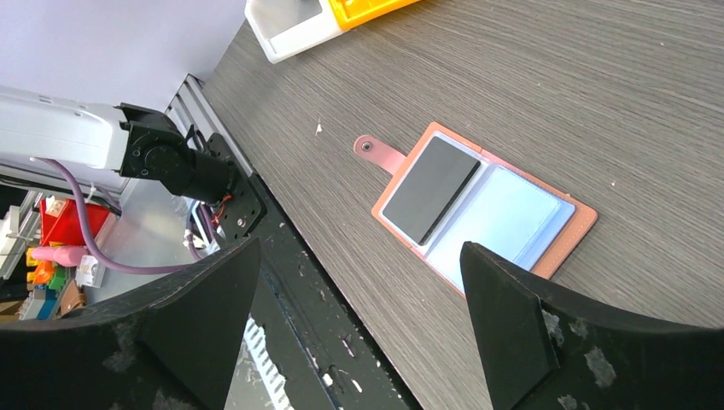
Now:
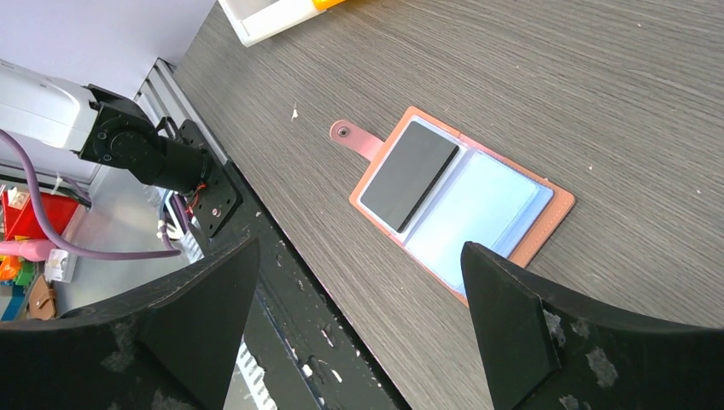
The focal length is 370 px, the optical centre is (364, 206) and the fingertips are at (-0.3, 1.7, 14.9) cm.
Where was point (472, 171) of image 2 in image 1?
[493, 186]
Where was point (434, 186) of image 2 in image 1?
[455, 201]
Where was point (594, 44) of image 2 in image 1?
[616, 63]
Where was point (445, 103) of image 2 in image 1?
[466, 119]
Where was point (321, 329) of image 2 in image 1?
[342, 339]
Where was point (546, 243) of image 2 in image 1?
[568, 259]
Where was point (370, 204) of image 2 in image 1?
[392, 217]
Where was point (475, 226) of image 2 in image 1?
[495, 240]
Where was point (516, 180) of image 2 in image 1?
[538, 195]
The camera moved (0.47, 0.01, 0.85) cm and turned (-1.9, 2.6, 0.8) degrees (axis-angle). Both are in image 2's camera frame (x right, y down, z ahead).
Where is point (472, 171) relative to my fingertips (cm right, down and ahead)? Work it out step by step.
In image 1: (493, 186)
Lens distortion: small
Without the rotation = (493, 186) rotated by (1.9, -2.6, -0.8) degrees = (474, 172)
Parallax in x = 474 - 472 = 2 px, too small to triangulate
Estimated depth: about 28.0 cm
Right of the camera = (x - centre x) * depth / focal length = (472 - 364) * 28.0 / 370 = 8.2 cm
Down from the camera = (y - centre y) * depth / focal length = (171 - 206) * 28.0 / 370 = -2.6 cm
Offset = (right, down, depth) - fingertips = (8.2, -2.6, 28.0) - (-0.3, 1.7, 14.9) = (8.5, -4.3, 13.1) cm
Between the fingers? no
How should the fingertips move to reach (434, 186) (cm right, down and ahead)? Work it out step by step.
In image 1: (455, 201)
Lens distortion: small
Without the rotation = (455, 201) rotated by (1.9, -2.6, -0.8) degrees = (437, 188)
Parallax in x = 437 - 434 = 3 px, too small to triangulate
Estimated depth: about 30.0 cm
Right of the camera = (x - centre x) * depth / focal length = (434 - 364) * 30.0 / 370 = 5.7 cm
Down from the camera = (y - centre y) * depth / focal length = (186 - 206) * 30.0 / 370 = -1.6 cm
Offset = (right, down, depth) - fingertips = (5.7, -1.6, 30.0) - (-0.3, 1.7, 14.9) = (6.0, -3.3, 15.1) cm
Between the fingers? no
